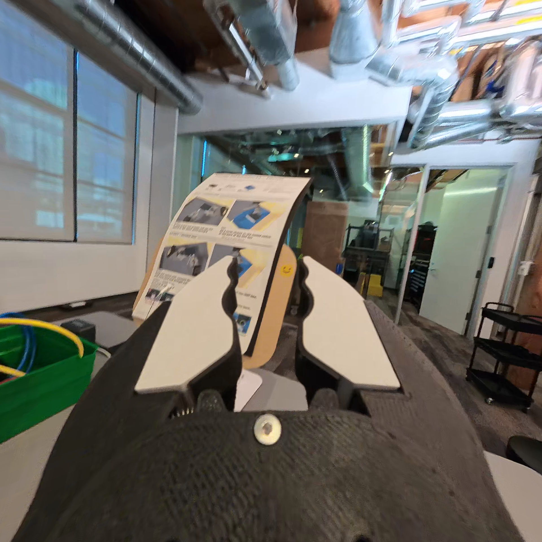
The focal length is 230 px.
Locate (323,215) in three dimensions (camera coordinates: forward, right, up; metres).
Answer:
(3.034, 0.699, 0.744)

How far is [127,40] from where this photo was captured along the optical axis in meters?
2.14

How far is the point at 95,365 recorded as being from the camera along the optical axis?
532 mm

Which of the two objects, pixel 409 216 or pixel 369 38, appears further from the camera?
pixel 409 216

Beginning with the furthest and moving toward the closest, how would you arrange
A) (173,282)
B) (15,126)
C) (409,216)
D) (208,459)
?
(409,216)
(15,126)
(173,282)
(208,459)

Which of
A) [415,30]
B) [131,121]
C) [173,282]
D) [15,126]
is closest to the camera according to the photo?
[173,282]

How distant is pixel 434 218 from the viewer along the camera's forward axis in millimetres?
4191

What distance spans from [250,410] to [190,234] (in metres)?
0.40

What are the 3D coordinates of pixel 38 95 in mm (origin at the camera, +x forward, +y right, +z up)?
(2231, -2283, 1718)

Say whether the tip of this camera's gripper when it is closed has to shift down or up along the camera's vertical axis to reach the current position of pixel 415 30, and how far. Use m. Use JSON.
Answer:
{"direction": "up", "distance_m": 1.943}

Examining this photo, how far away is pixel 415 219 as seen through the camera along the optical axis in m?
3.36

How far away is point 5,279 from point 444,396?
3313mm

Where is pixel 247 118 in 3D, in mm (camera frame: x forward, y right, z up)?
(2869, -297, 1918)

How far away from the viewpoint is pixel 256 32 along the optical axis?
1.92 metres

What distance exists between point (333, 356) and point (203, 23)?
4.03 m

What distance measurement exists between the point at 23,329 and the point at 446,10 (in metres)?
3.63

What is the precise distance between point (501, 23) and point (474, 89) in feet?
4.98

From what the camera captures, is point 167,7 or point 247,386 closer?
point 247,386

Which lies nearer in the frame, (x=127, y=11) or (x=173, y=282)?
(x=173, y=282)

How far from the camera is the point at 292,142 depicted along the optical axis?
3803 millimetres

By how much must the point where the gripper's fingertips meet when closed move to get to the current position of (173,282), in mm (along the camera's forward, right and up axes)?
(344, -207, -33)

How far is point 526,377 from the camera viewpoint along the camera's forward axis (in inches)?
73.62

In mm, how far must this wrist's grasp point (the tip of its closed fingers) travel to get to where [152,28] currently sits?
4126

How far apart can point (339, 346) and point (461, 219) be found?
15.555ft

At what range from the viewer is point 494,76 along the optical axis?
231.1 cm

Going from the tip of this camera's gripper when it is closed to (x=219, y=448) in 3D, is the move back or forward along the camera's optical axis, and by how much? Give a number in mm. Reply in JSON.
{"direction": "back", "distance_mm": 98}

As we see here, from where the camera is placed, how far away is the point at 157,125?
3.26m
